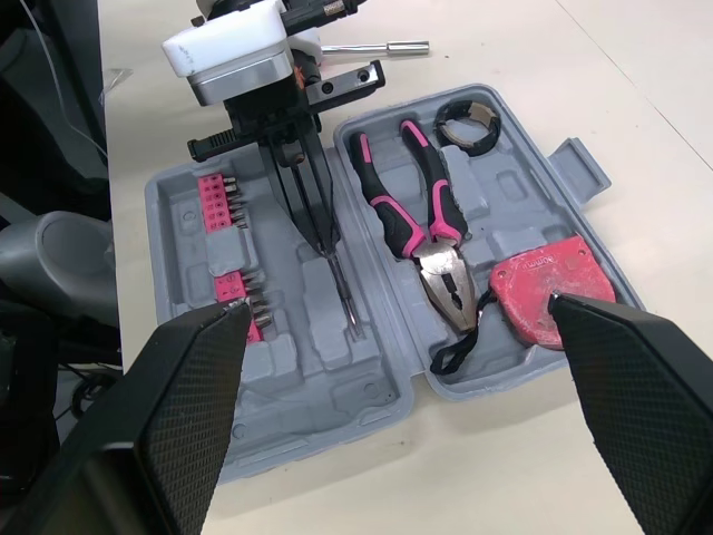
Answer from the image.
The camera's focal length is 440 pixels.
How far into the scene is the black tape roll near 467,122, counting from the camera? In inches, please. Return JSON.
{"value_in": 12.2}
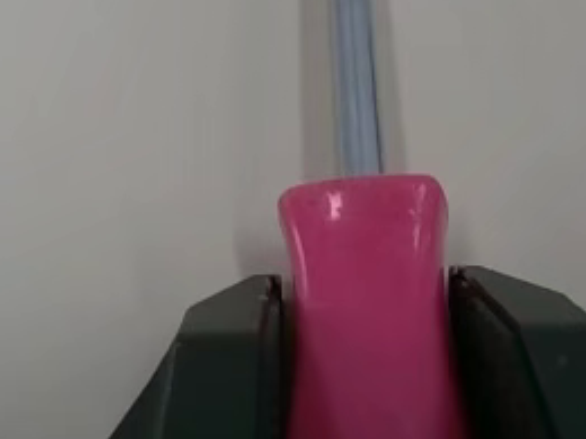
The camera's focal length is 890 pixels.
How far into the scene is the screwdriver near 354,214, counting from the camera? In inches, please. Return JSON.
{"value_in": 3.6}
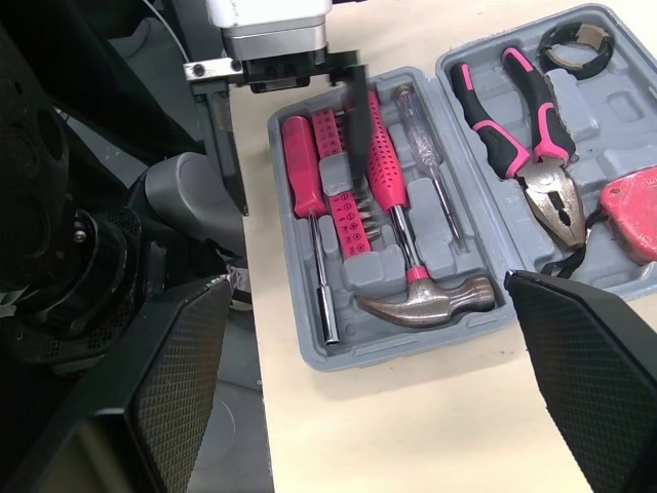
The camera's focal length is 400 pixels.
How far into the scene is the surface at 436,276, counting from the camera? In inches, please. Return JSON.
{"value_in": 9.0}
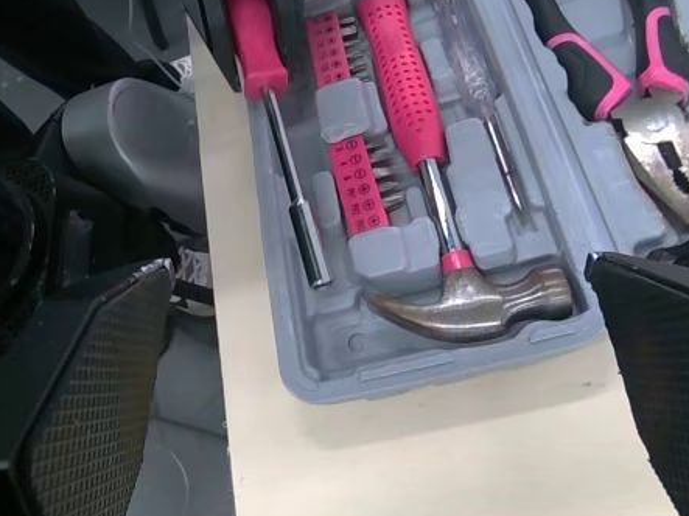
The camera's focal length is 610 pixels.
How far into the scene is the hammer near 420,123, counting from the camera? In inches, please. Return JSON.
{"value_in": 10.2}
